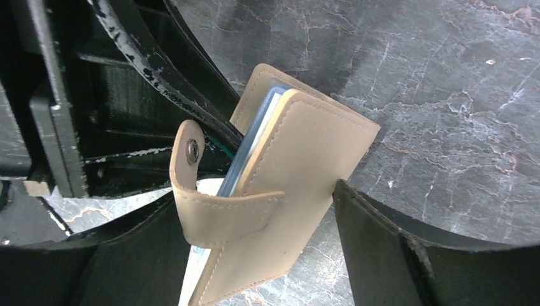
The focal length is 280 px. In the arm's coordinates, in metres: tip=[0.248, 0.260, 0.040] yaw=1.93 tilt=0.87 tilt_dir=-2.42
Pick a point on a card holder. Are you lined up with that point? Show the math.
Card holder: at (255, 225)
Spot straight below the gripper: (265, 184)
Error right in the image ≈ 0.010 m (measured parallel to the ground, though from here the point appears left of the landing spot)
Error up in the image ≈ -0.010 m
Image right, in the arm's axes = (cos(yaw), sin(yaw)) = (cos(1.93), sin(1.93)) = (-0.352, 0.936)
Image up, in the arm's axes = (-sin(yaw), cos(yaw)) = (-0.936, -0.352)
Move = error right * image right + error up * image up = 0.010 * (-0.352, 0.936) + (-0.010) * (-0.936, -0.352) = (0.006, 0.013) m
Goal = tip + move = (0.248, 0.260) + (0.006, 0.013) = (0.254, 0.273) m
Distance to move = sqrt(0.006^2 + 0.013^2) = 0.014 m
Lined up (within 0.02 m)? 0.014 < 0.02, so yes
